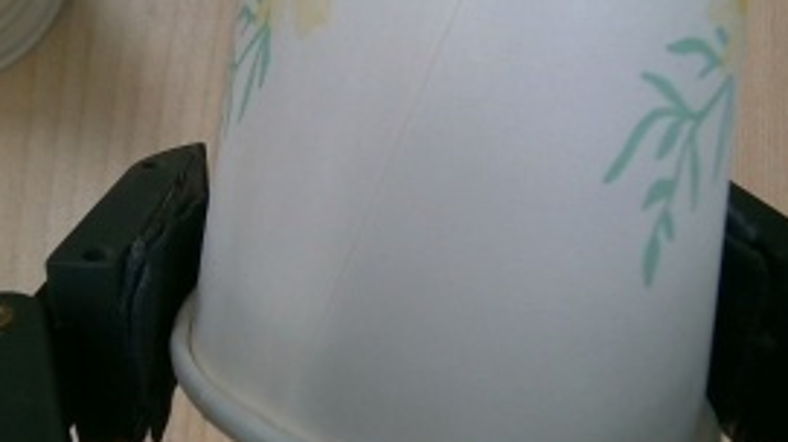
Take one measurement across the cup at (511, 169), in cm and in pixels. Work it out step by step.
Physical span ≈ 5.7 cm
Opposite edges: (219, 147), (729, 186)
Apparent span = √((729 - 219)² + (186 - 147)²) = 511 px
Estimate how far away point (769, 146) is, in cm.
19.0
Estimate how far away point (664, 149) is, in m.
0.061
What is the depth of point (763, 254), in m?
0.075
